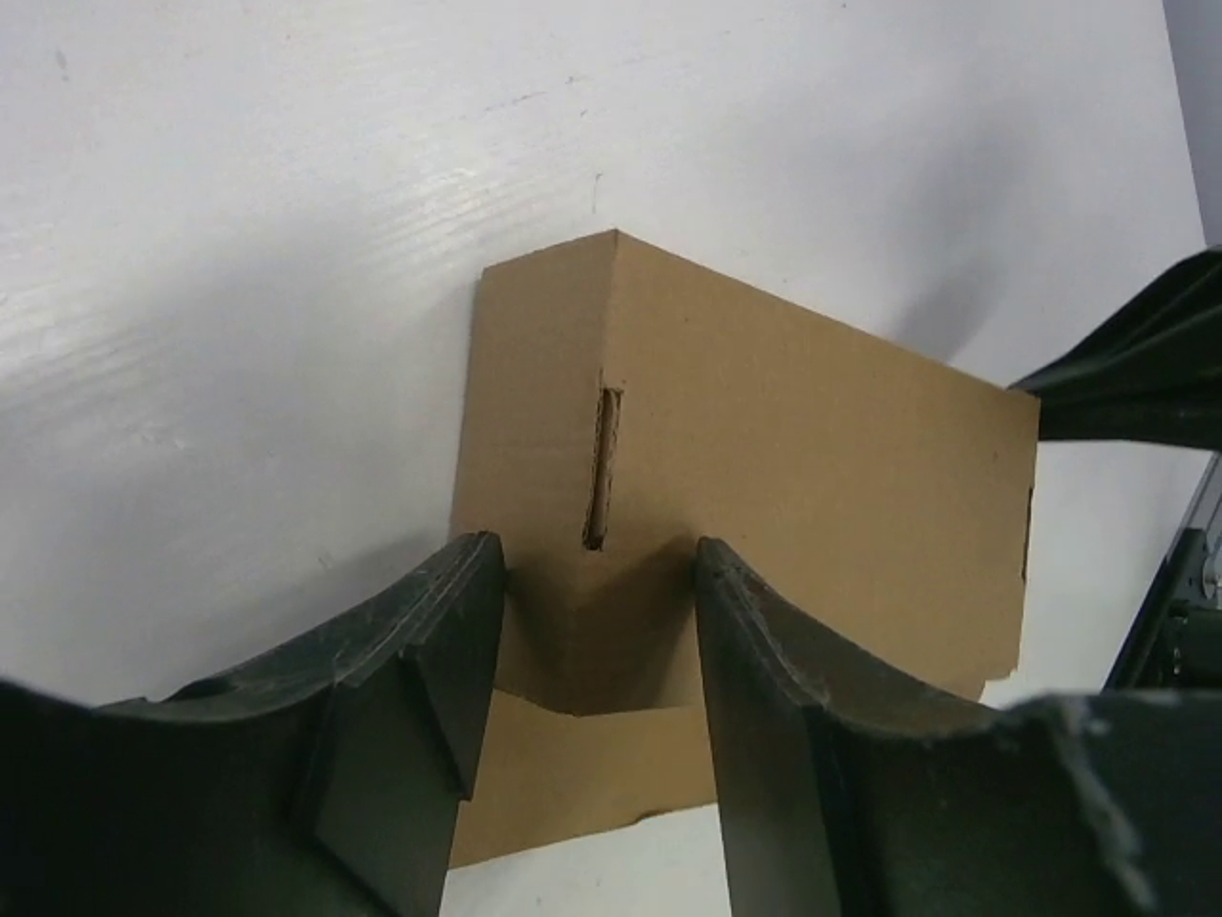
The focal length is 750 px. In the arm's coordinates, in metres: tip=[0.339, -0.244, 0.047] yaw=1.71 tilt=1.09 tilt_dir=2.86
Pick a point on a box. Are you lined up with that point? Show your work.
Box: pixel (659, 405)
Spot straight below the gripper: (594, 543)
Offset right in the picture ≈ 0.007 m
Offset up in the picture ≈ 0.026 m
Picture right, in the arm's axes = (cos(yaw), sin(yaw)) = (cos(1.71), sin(1.71)) = (-0.139, 0.990)
Picture up, in the arm's axes = (-sin(yaw), cos(yaw)) = (-0.990, -0.139)
Move = offset right × picture right + offset up × picture up = 0.007 × (-0.139, 0.990) + 0.026 × (-0.990, -0.139) = (-0.027, 0.003) m
New position = tip + move = (0.339, -0.244) + (-0.027, 0.003) = (0.312, -0.241) m
Distance to move = √((-0.027)² + 0.003²) = 0.027 m
Lined up (within 0.02 m)? 0.027 ≥ 0.02, so no
